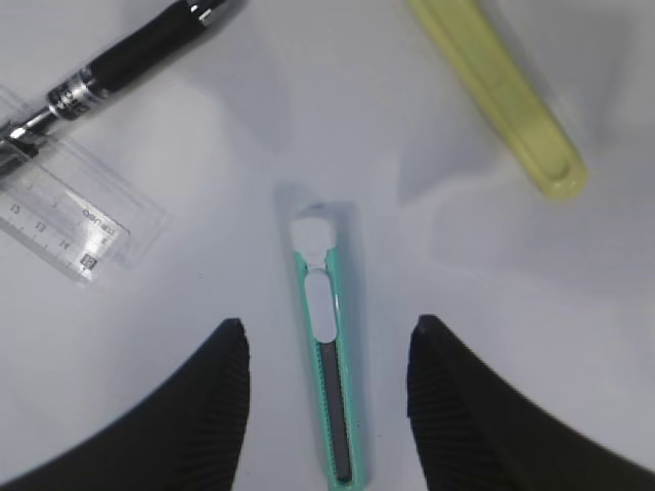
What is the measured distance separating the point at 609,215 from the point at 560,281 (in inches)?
1.09

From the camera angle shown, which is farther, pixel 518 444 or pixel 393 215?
pixel 393 215

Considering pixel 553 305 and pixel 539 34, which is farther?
pixel 553 305

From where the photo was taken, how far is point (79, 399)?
21.6cm

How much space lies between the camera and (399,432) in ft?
0.67

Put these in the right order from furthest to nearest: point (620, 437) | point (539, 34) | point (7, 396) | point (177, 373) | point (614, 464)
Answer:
point (7, 396) > point (620, 437) > point (539, 34) > point (177, 373) > point (614, 464)

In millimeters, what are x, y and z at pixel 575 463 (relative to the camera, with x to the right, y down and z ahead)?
(31, 30, 64)

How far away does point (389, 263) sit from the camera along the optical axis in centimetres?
18.1

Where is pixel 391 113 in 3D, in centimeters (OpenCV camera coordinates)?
(2.0, -3.7, 16.4)

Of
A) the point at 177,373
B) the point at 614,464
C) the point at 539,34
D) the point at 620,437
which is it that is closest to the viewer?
the point at 614,464

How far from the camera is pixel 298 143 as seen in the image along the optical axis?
0.17m

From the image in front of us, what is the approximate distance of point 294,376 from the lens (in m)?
0.20

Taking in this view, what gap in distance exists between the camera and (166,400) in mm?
81

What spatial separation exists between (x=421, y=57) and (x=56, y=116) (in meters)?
0.12

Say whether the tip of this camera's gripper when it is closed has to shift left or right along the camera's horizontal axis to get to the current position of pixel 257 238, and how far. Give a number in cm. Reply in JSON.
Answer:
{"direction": "left", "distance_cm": 2.5}

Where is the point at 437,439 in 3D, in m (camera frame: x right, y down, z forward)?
(0.020, 0.040, 0.094)

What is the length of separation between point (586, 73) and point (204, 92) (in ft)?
0.40

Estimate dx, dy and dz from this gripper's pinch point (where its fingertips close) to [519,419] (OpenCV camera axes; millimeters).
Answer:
(29, 4, -46)

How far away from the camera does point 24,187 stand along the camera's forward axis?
17.4 centimetres

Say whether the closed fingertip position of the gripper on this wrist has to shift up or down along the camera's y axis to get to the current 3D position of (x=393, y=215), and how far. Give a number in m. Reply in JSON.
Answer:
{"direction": "up", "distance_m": 0.029}

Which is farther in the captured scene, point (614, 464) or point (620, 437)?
point (620, 437)

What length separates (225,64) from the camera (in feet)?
0.54

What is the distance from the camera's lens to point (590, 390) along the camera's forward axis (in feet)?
0.62

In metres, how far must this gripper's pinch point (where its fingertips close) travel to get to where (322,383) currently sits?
0.08

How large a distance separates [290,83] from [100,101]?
0.204ft

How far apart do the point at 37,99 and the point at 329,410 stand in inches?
6.01

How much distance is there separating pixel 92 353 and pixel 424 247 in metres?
0.14
